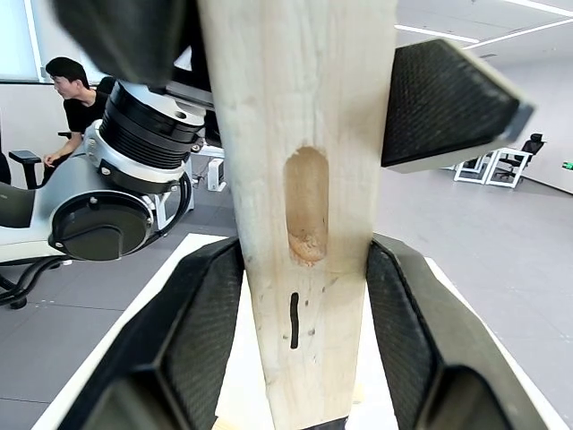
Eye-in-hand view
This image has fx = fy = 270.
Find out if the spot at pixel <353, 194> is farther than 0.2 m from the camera nope
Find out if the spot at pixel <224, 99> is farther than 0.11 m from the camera nope
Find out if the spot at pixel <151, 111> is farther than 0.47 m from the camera nope
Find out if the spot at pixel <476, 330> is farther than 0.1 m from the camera nope
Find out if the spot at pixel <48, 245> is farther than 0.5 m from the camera nope
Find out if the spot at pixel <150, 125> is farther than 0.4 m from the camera nope
